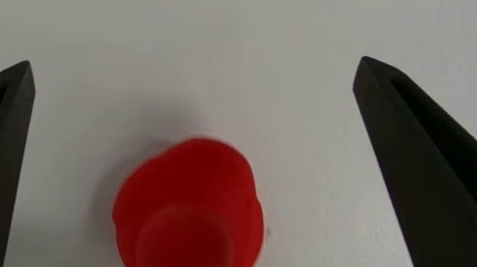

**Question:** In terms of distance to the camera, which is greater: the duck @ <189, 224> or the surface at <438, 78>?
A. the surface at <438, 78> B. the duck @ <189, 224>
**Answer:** A.

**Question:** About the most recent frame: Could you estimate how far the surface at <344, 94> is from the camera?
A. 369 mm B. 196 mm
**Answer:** B.

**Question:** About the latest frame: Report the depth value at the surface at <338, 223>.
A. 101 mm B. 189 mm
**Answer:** B.

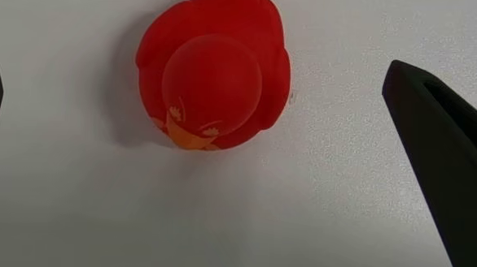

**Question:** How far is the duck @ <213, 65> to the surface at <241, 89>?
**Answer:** 9 mm

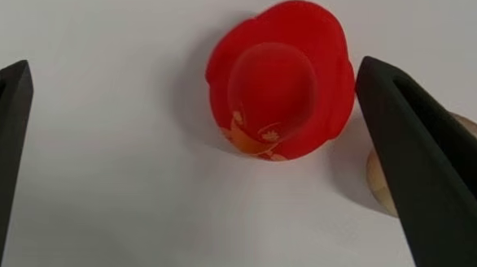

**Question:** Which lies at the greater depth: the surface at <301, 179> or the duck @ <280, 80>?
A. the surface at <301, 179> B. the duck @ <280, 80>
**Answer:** A.

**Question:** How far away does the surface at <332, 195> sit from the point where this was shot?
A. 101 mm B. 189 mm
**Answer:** B.

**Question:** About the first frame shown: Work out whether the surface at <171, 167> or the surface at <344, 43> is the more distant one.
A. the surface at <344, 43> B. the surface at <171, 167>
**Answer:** A.

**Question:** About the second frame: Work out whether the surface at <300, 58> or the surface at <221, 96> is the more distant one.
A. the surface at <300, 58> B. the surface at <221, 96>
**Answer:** A.

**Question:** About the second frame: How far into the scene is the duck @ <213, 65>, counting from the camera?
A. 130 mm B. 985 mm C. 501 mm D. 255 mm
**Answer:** A.

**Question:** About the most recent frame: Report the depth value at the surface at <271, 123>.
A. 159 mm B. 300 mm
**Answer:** A.

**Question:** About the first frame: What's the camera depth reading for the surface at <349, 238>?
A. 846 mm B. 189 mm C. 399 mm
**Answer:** B.

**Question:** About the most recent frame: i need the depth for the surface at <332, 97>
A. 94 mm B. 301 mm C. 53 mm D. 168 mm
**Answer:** D.

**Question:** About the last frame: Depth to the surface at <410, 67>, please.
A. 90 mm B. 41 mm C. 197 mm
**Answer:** C.

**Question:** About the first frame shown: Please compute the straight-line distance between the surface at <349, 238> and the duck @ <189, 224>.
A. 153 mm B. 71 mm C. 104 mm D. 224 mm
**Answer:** B.

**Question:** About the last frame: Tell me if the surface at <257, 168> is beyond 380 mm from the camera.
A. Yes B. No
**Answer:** B.

